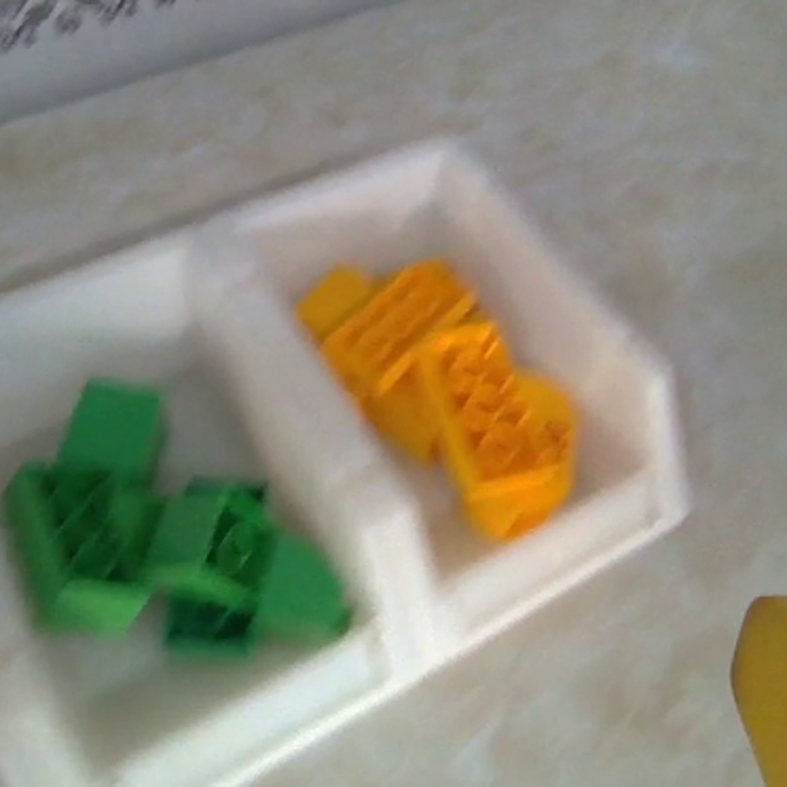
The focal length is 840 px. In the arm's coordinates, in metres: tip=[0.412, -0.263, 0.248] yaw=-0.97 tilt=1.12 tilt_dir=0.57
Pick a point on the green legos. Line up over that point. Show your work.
Green legos: at (159, 538)
Spot straight below the gripper: below the image
Gap right in the image ≈ -0.045 m
Gap up in the image ≈ 0.092 m
Image right, in the arm's axes = (cos(yaw), sin(yaw)) = (cos(-0.97), sin(-0.97)) = (0.565, -0.825)
Image up, in the arm's axes = (-sin(yaw), cos(yaw)) = (0.825, 0.565)
Move = gap right * image right + gap up * image up = -0.045 * (0.565, -0.825) + 0.092 * (0.825, 0.565) = (0.050, 0.089) m
Goal = tip + move = (0.412, -0.263) + (0.050, 0.089) = (0.462, -0.174) m
Distance to move = sqrt(0.050^2 + 0.089^2) = 0.102 m
Already lined up (within 0.02 m)? 0.102 >= 0.02, so no
